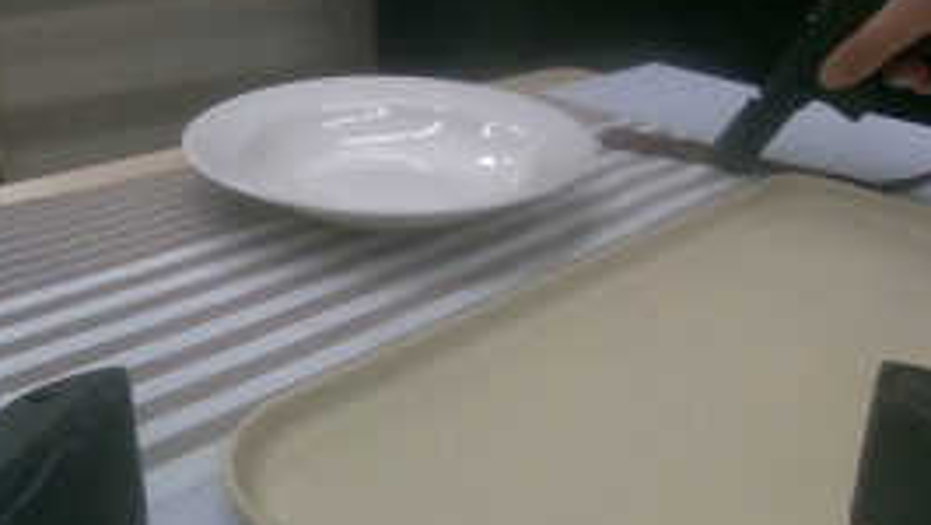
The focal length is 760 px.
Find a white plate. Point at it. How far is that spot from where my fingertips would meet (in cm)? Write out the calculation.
Where the fingertips would meet: pixel (489, 390), depth ~ 11.2 cm
White plate: pixel (376, 152), depth ~ 44.8 cm
Ahead = object depth - fingertip depth = 44.8 - 11.2 = 33.6 cm
Right of the fingertips ~ -3.5 cm
Down from the fingertips ~ -12.1 cm
Total distance = sqrt(ahead**2 + right**2 + down**2) = sqrt(33.6**2 + (-3.5)**2 + (-12.1)**2) = 35.9 cm
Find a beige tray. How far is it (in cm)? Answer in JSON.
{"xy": [547, 495], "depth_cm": 22.3}
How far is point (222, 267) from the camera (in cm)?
33.9
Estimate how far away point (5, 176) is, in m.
1.378
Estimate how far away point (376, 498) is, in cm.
22.0
